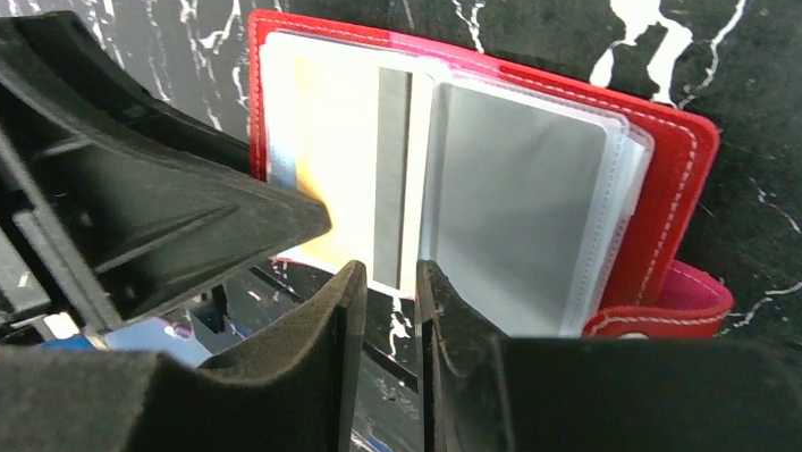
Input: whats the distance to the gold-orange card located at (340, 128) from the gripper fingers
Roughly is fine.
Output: 0.06 m away.
